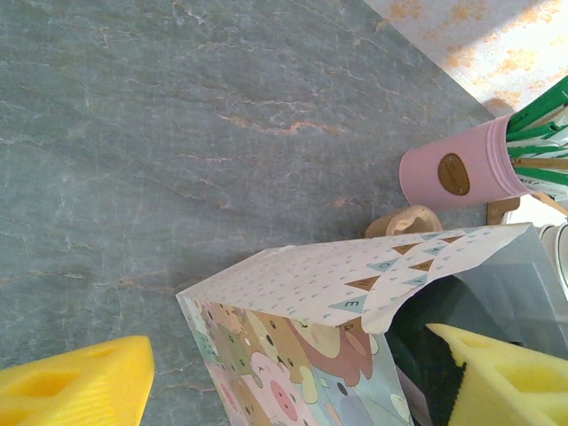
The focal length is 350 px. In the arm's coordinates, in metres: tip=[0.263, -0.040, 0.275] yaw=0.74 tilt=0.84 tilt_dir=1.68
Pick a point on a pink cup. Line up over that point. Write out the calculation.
Pink cup: at (464, 169)
Where the gripper would land: (125, 301)
Gap right in the picture ≈ 0.370 m
Gap up in the picture ≈ 0.154 m
Picture right, in the arm's axes = (cos(yaw), sin(yaw)) = (cos(0.74), sin(0.74)) = (0.738, 0.674)
Picture up, in the arm's axes = (-sin(yaw), cos(yaw)) = (-0.674, 0.738)
Move = gap right × picture right + gap up × picture up = 0.370 × (0.738, 0.674) + 0.154 × (-0.674, 0.738) = (0.169, 0.363) m
Goal = tip + move = (0.263, -0.040) + (0.169, 0.363) = (0.432, 0.323) m
Distance to move = √(0.169² + 0.363²) = 0.400 m
Lined up already (within 0.02 m)? 0.400 ≥ 0.02, so no
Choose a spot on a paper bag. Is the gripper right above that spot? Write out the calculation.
Paper bag: at (288, 324)
Where the gripper would land: (125, 301)
Gap right in the picture ≈ 0.036 m
Gap up in the picture ≈ -0.003 m
Picture right, in the arm's axes = (cos(yaw), sin(yaw)) = (cos(0.74), sin(0.74)) = (0.738, 0.674)
Picture up, in the arm's axes = (-sin(yaw), cos(yaw)) = (-0.674, 0.738)
Move = gap right × picture right + gap up × picture up = 0.036 × (0.738, 0.674) + (-0.003) × (-0.674, 0.738) = (0.029, 0.022) m
Goal = tip + move = (0.263, -0.040) + (0.029, 0.022) = (0.292, -0.018) m
Distance to move = √(0.029² + 0.022²) = 0.036 m
Lined up (within 0.02 m)? 0.036 ≥ 0.02, so no
